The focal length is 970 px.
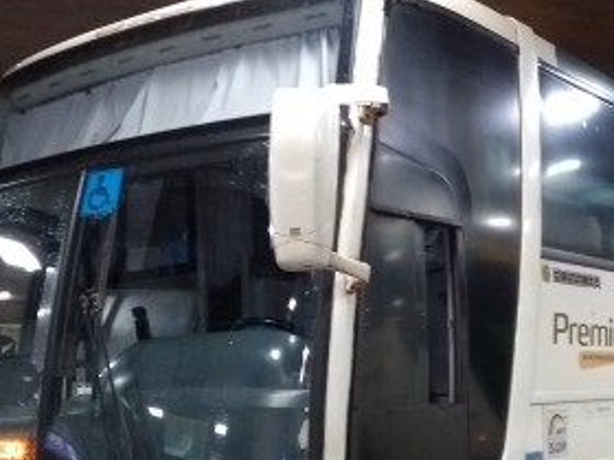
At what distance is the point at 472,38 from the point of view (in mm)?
4762

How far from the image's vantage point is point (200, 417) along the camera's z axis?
3.65 metres

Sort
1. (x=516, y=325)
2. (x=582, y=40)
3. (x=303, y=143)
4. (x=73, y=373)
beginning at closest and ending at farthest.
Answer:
(x=303, y=143), (x=73, y=373), (x=516, y=325), (x=582, y=40)

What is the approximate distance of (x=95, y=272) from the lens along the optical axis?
400 cm

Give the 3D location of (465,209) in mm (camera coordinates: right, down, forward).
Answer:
(728, -94, 4430)

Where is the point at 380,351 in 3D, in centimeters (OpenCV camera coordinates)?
(29, 48, 380)

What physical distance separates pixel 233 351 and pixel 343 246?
0.61 metres

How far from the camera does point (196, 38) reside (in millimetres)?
4432

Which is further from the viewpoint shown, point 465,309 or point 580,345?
point 580,345

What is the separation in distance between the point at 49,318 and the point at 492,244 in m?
2.01

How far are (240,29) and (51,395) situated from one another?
1729mm

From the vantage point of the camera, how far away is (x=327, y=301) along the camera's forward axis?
11.9 feet

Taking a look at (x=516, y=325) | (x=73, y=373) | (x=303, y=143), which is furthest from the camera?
(x=516, y=325)

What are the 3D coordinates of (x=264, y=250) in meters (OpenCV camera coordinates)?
(-0.16, 0.08, 3.83)

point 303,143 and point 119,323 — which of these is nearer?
point 303,143

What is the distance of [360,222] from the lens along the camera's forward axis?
12.0 ft

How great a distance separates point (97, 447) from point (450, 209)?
71.3 inches

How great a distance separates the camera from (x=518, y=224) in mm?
4775

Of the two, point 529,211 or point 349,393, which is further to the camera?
point 529,211

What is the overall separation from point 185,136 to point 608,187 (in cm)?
298

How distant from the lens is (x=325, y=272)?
364 cm

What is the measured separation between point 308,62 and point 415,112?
0.51 m

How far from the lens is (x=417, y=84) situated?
4.29 m
